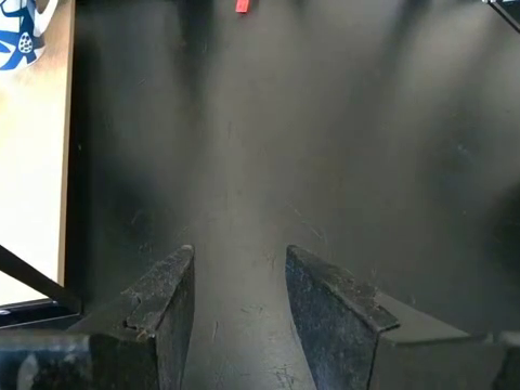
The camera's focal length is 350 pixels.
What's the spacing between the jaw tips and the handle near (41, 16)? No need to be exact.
13 in
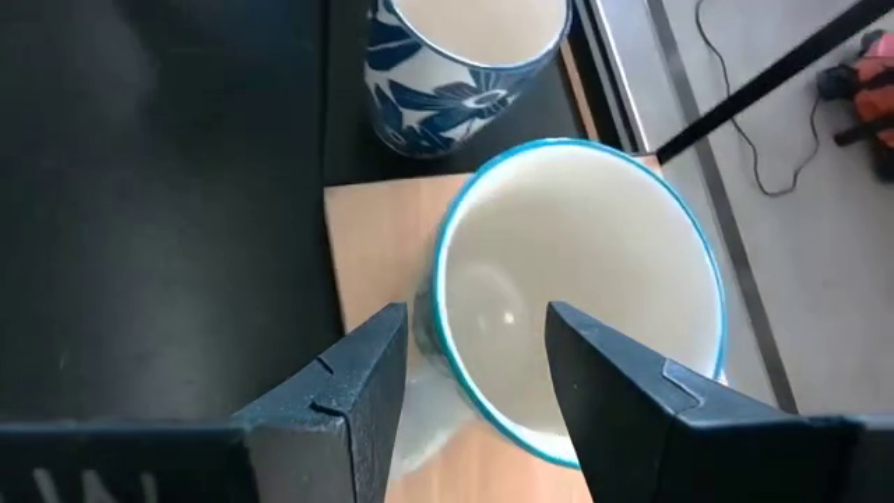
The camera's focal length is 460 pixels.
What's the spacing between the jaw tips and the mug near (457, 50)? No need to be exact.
5 in
